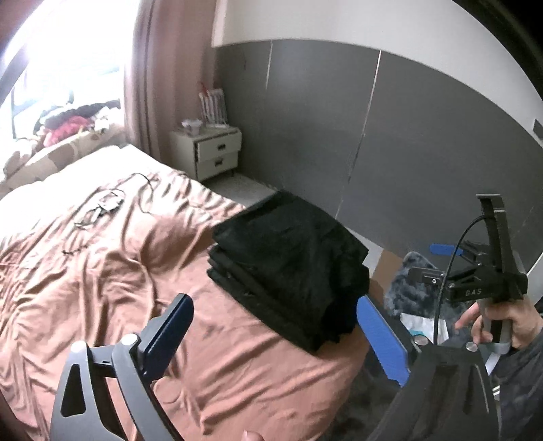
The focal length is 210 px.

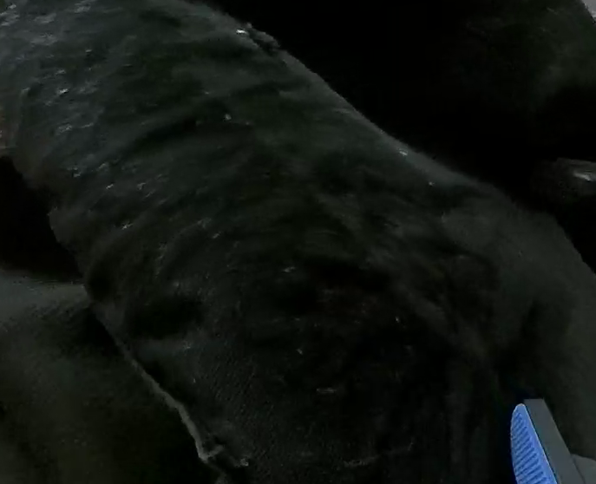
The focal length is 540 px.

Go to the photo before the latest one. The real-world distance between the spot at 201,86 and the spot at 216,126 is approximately 0.37 m.
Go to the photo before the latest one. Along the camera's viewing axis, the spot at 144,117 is 1.03 m out.
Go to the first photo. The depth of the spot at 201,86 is 1.20 m.
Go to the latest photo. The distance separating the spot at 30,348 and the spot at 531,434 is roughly 0.13 m.
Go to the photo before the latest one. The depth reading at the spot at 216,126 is 1.33 m.
